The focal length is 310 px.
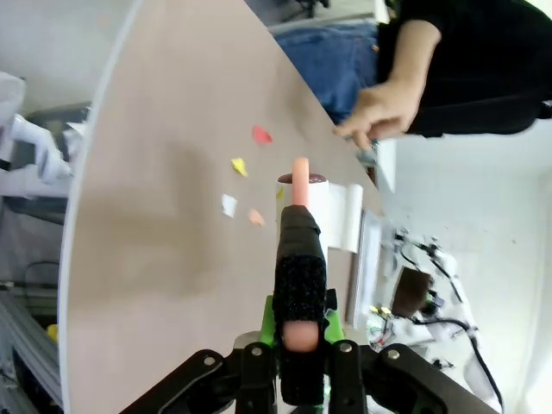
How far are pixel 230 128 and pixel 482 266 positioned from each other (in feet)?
13.428

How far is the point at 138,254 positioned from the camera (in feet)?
0.750

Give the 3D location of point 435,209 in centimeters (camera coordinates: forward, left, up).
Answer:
(378.7, -212.4, 3.3)

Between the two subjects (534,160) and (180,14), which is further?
(534,160)

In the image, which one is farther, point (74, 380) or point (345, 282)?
point (345, 282)

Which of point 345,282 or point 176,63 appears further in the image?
point 345,282

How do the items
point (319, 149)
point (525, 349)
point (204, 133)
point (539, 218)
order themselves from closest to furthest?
point (204, 133) < point (319, 149) < point (525, 349) < point (539, 218)

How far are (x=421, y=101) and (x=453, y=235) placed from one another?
359.6 centimetres

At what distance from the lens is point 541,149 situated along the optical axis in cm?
250.4

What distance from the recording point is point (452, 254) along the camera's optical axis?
3.575 meters

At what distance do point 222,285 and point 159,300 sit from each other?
8.9cm

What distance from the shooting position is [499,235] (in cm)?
326.2

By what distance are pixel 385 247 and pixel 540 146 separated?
216.3 centimetres

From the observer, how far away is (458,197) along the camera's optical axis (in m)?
3.638

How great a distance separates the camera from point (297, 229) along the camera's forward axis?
0.130 m

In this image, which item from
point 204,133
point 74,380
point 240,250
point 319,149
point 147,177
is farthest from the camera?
point 319,149

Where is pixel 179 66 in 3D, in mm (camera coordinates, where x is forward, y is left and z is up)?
(249, 85, 128)

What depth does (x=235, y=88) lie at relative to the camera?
32.7cm

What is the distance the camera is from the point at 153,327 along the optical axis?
0.242 metres

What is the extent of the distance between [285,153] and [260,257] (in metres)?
0.153

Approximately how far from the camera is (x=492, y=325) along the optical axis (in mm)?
3074

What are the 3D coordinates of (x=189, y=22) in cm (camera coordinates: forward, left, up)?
(24.9, 8.1, 17.7)

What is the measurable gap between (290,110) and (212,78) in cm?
18.5
